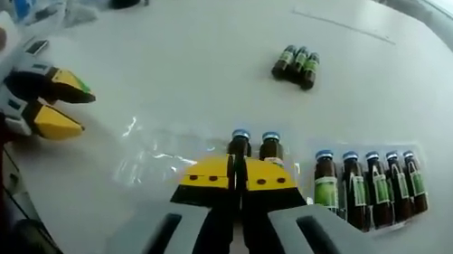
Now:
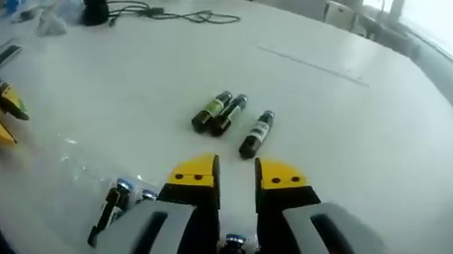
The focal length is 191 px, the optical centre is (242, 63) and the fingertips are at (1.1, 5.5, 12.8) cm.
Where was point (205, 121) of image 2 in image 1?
[285, 68]
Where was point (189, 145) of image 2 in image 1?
[272, 94]
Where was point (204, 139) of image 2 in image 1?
[284, 85]
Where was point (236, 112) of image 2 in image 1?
[304, 58]
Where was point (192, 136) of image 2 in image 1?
[273, 84]
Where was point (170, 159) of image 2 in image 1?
[257, 111]
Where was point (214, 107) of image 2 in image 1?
[287, 56]
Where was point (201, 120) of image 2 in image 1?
[281, 67]
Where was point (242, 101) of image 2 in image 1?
[305, 51]
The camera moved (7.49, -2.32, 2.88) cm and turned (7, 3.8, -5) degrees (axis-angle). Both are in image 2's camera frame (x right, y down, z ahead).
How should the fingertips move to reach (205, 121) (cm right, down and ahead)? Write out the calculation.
Same point in image 1: (285, 68)
Lens distortion: small
Without the rotation = (285, 68) rotated by (-7, -3.8, 5) degrees = (271, 95)
Disparity in x = 271 − 205 = 66 px
Pixels from centre = 271 − 242 = 29 px
Depth = (focal length × move right − pixels from centre × move ahead) / disparity = (191 × 7.49 − 29 × 2.88) / 66 = (1430.59 − 83.52) / 66 = 1347.07 / 66 = 20.4 cm
Right of the camera ≈ -4.1 cm
Down from the camera ≈ 6.6 cm
Offset = (right, down, depth) − fingertips = (-4.1, 6.6, 20.4) − (1.1, 5.5, 12.8) = (-5.2, 1.1, 7.6) cm
Between the fingers? no
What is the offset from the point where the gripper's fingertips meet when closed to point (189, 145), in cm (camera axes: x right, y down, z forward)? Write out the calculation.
Same point in image 1: (272, 94)
Lens distortion: too large to triangulate
Estimated depth ≈ 17.8 cm
Right of the camera ≈ -5.4 cm
Down from the camera ≈ 8.5 cm
Offset = (right, down, depth) − fingertips = (-5.4, 8.5, 17.8) − (1.1, 5.5, 12.8) = (-6.5, 3.0, 5.0) cm
Between the fingers? no
